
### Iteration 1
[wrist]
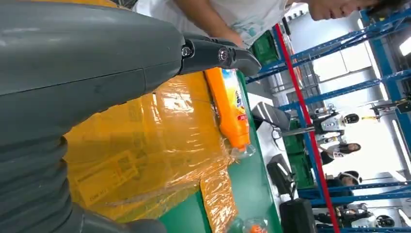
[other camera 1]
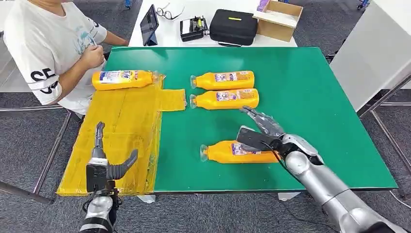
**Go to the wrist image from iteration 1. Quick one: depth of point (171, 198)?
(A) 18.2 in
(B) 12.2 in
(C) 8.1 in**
B


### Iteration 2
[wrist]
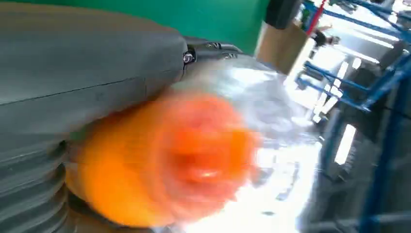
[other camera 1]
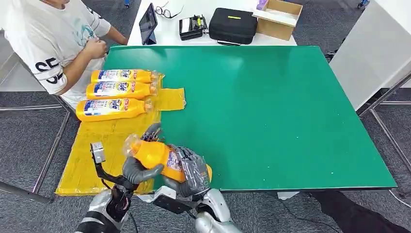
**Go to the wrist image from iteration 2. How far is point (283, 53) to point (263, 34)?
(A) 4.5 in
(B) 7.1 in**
A

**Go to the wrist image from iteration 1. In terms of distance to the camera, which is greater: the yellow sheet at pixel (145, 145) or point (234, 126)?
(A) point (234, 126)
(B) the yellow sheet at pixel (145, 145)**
A

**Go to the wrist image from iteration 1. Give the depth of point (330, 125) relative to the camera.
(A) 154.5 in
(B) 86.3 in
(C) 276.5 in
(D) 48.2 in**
B

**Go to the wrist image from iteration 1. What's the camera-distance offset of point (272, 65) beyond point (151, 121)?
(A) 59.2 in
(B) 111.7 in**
A

